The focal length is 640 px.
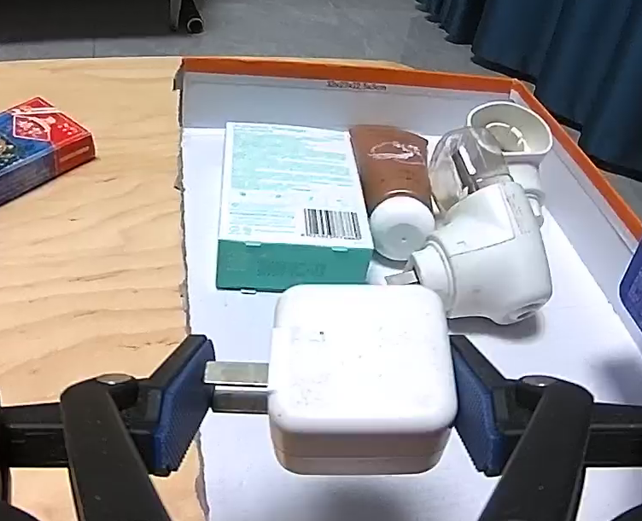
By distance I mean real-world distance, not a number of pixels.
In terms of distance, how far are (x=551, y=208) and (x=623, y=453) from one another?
0.988 ft

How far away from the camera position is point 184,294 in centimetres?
28.1

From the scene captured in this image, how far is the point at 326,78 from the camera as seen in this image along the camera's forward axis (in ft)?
1.225

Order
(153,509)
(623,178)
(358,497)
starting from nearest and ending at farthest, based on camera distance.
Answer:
(153,509)
(358,497)
(623,178)

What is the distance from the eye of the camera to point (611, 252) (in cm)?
32.2

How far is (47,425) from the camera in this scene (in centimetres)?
9.4

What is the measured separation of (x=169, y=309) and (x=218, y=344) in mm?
29

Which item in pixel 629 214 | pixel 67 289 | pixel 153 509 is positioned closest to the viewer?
pixel 153 509

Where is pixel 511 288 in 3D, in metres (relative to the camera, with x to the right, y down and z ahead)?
(0.084, 0.013, 0.272)

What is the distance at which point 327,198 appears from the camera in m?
0.298

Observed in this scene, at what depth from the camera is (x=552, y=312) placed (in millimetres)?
308

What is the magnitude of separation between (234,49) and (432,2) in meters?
0.638

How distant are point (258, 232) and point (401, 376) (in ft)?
0.507

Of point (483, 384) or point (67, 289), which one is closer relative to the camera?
point (483, 384)

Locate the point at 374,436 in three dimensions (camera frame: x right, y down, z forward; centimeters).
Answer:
(1.1, 3.6, 12.5)

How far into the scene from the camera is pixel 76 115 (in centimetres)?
37.9

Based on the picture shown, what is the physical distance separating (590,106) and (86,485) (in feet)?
4.361

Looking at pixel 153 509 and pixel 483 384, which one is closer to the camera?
pixel 153 509

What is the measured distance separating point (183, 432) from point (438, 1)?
5.640ft

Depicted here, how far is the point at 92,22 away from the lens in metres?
1.326

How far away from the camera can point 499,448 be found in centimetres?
10.4

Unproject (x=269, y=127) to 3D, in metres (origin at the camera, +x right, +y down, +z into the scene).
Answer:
(-0.028, -0.071, 0.333)

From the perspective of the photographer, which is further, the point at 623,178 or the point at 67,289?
the point at 623,178
